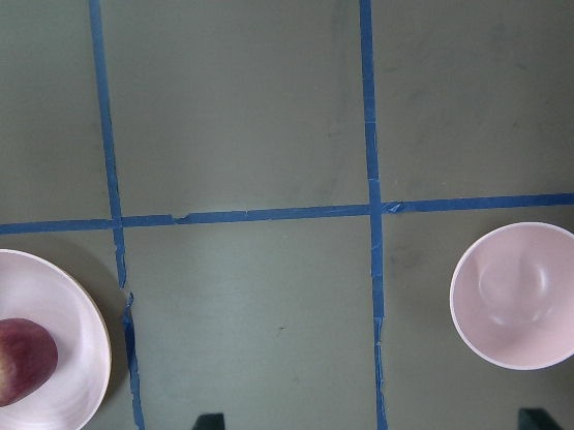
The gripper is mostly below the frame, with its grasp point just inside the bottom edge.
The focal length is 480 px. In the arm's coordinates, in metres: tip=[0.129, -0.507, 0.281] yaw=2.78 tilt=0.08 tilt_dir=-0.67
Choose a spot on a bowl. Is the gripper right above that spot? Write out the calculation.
Bowl: pixel (526, 296)
Going straight down, the gripper lands at: (372, 287)
Gap right in the image ≈ 0.135 m
Gap up in the image ≈ -0.008 m
Image right, in the arm's axes = (cos(yaw), sin(yaw)) = (cos(2.78), sin(2.78)) = (-0.935, 0.354)
Image up, in the arm's axes = (-sin(yaw), cos(yaw)) = (-0.354, -0.935)
Move = gap right · image right + gap up · image up = 0.135 · (-0.935, 0.354) + (-0.008) · (-0.354, -0.935) = (-0.123, 0.055) m
Goal = tip + move = (0.129, -0.507) + (-0.123, 0.055) = (0.006, -0.452) m
Length of the move = √((-0.123)² + 0.055²) = 0.135 m
Lined up (within 0.02 m)? 0.135 ≥ 0.02, so no
